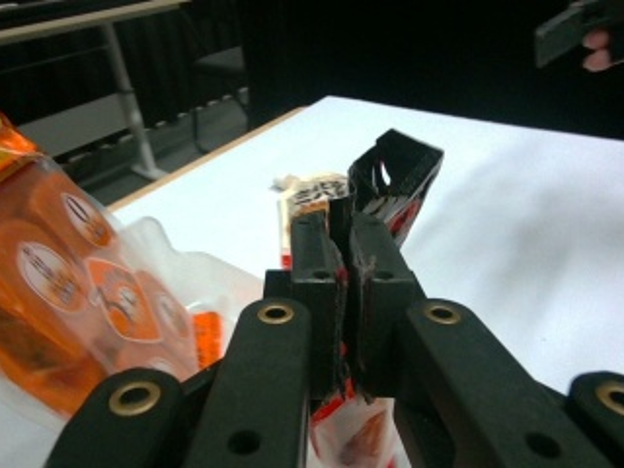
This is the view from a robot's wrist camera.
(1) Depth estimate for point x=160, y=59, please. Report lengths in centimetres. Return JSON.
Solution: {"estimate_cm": 232.3}
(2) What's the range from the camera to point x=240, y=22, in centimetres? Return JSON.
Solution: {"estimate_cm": 149.0}
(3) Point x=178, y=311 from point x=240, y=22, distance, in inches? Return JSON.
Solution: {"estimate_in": 57.3}
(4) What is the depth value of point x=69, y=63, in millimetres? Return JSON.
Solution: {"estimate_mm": 1751}
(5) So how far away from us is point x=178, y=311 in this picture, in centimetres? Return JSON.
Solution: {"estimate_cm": 28.6}
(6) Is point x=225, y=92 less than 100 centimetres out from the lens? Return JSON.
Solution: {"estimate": false}
